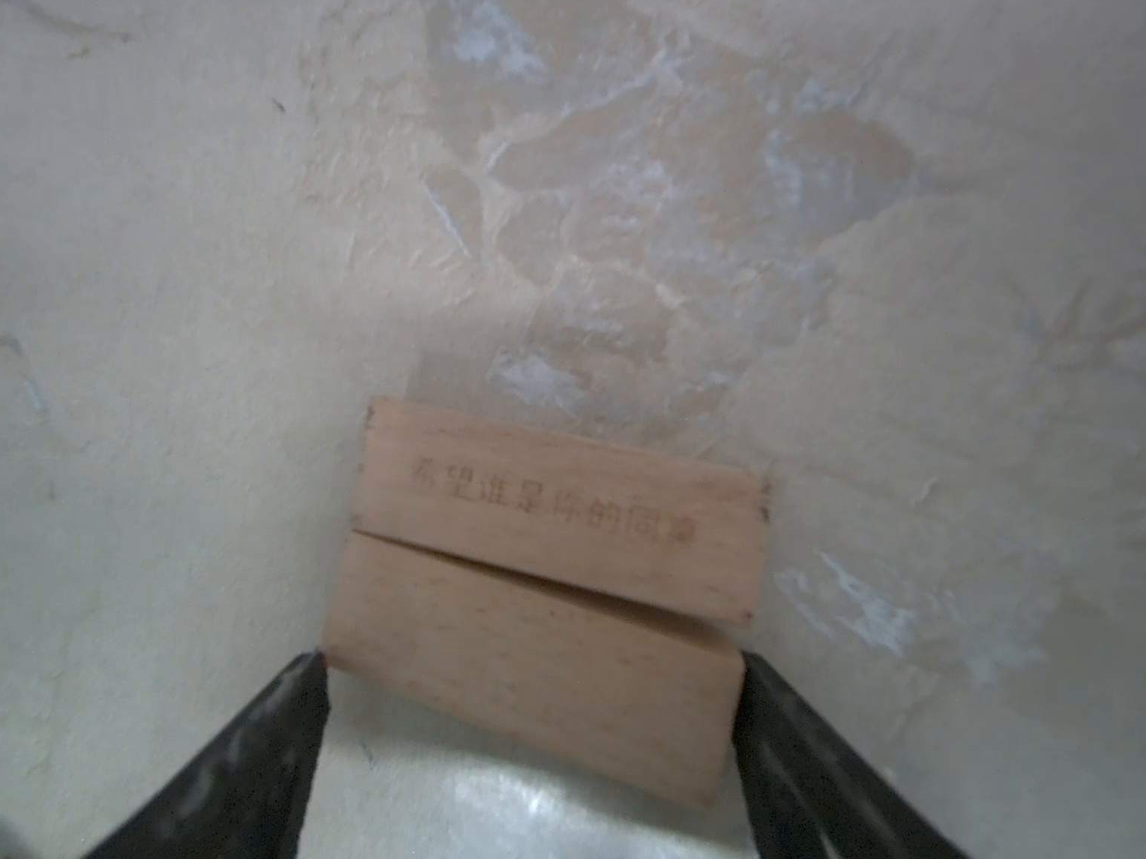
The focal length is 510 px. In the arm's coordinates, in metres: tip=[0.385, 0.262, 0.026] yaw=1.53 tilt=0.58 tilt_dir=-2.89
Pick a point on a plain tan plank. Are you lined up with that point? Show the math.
Plain tan plank: pixel (608, 682)
Where the gripper would land: (522, 691)
Error right in the picture ≈ 0.016 m
Error up in the picture ≈ 0.005 m
Picture right, in the arm's axes = (cos(yaw), sin(yaw)) = (cos(1.53), sin(1.53)) = (0.041, 0.999)
Picture up, in the arm's axes = (-sin(yaw), cos(yaw)) = (-0.999, 0.041)
Move = error right × picture right + error up × picture up = 0.016 × (0.041, 0.999) + 0.005 × (-0.999, 0.041) = (-0.004, 0.016) m
New position = tip + move = (0.385, 0.262) + (-0.004, 0.016) = (0.381, 0.278) m
Distance to move = √((-0.004)² + 0.016²) = 0.016 m
Lined up (within 0.02 m)? 0.016 < 0.02, so yes
